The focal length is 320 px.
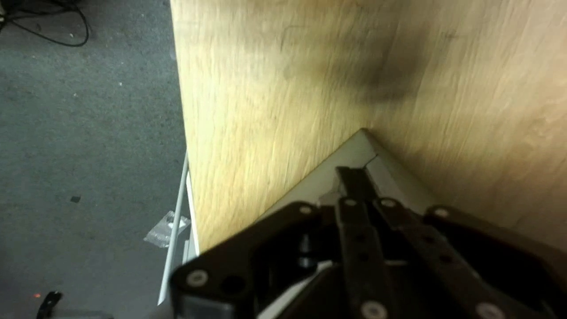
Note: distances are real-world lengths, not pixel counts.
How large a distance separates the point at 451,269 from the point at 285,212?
0.06m

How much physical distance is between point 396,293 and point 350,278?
0.01 m

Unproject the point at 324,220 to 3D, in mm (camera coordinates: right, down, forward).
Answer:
(15, 23, 126)

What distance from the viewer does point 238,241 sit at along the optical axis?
105 millimetres

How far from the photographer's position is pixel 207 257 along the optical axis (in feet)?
0.32

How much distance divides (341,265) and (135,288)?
76.70 inches

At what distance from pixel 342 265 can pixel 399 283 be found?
1.7cm

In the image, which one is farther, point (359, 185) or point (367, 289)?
point (359, 185)

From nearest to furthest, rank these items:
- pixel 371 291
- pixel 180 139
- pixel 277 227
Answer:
pixel 371 291 < pixel 277 227 < pixel 180 139

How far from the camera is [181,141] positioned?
1.30 m

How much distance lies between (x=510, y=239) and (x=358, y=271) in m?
0.06

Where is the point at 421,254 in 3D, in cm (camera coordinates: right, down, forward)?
(3.9, 2.7, 9.2)

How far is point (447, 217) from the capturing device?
117 millimetres

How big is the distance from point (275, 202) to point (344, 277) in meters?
0.17

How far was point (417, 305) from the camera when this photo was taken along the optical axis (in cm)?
8.3

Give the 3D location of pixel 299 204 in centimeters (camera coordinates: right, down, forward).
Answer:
(0.5, 1.7, 12.5)

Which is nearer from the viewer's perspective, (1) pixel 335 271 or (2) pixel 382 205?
(1) pixel 335 271

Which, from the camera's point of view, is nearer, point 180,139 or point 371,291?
point 371,291

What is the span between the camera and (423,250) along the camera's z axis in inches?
3.69

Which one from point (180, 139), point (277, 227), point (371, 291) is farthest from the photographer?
point (180, 139)

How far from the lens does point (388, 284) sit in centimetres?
8.1

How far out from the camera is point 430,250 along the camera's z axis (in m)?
0.09

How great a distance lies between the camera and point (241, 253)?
9.9 cm
